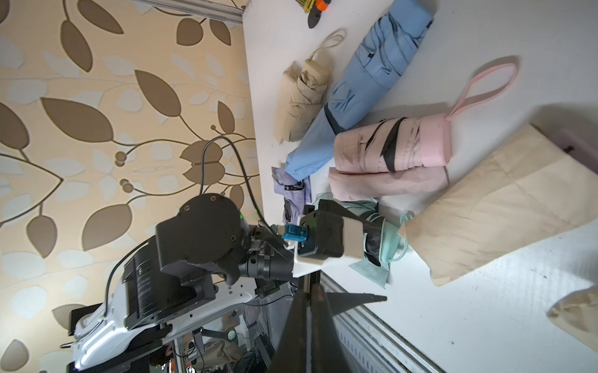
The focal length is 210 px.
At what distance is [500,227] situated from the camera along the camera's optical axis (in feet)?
0.653

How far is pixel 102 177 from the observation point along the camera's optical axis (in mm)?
626

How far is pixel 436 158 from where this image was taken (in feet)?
0.761

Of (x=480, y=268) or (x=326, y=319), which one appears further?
(x=480, y=268)

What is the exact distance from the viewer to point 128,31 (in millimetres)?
610

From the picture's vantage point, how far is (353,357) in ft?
1.485

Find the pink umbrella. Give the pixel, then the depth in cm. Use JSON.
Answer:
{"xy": [391, 145], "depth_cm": 26.6}

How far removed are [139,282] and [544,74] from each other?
1.436 feet

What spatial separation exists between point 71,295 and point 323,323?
936 mm

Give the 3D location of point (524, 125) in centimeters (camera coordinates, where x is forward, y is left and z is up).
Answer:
(18.0, -19.0, 4.6)

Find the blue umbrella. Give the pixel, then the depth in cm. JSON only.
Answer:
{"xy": [382, 64], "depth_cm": 25.6}

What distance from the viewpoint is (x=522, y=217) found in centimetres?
18.5

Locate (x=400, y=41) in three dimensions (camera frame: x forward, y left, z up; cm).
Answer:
(24.2, -11.2, 15.3)

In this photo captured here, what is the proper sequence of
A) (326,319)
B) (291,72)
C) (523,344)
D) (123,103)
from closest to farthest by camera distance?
(326,319)
(523,344)
(291,72)
(123,103)

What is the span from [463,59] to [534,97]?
70 millimetres

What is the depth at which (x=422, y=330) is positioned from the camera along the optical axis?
1.008 feet

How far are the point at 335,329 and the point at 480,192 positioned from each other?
0.691ft

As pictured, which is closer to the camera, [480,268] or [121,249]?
[480,268]

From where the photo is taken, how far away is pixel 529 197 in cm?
17.6
